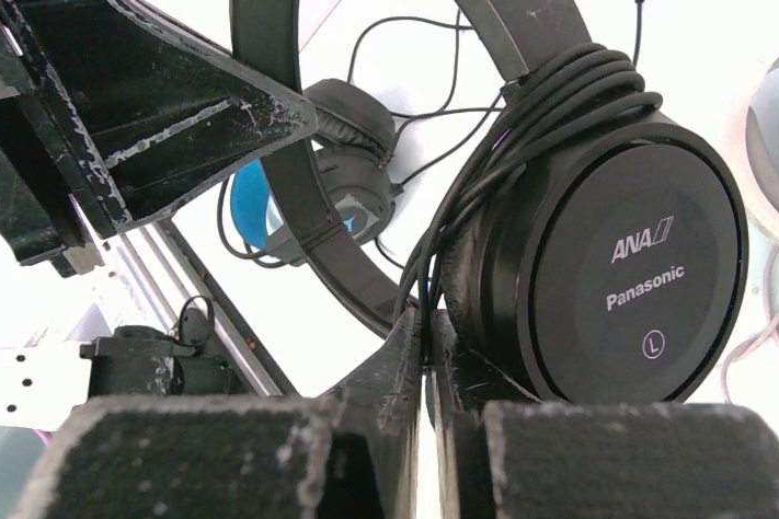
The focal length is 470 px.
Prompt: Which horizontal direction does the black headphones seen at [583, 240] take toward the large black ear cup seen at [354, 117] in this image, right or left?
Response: left

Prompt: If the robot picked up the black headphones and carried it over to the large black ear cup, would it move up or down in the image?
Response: up

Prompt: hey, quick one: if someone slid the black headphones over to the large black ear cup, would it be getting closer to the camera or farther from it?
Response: farther

